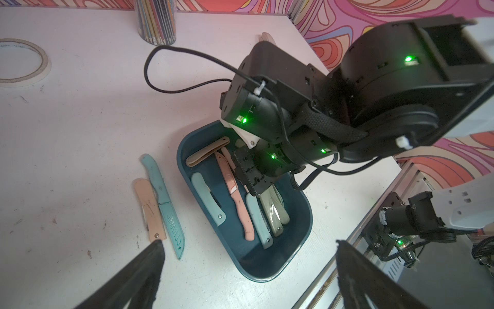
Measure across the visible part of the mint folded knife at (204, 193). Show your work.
True size ≈ 9.5 cm
Edge pixels: (193, 173), (222, 223)
Size in the image = √((222 - 193)² + (223 - 173)²) = 58 px
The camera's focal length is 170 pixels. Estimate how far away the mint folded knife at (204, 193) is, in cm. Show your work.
Distance from the camera = focal length · true size / size in the image = 170 · 9.5 / 58 = 27.8 cm
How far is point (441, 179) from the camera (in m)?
0.554
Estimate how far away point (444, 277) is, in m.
0.430
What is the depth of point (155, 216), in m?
0.265
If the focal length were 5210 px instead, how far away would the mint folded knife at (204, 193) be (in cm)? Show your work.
Distance from the camera = focal length · true size / size in the image = 5210 · 9.5 / 58 = 853.4 cm
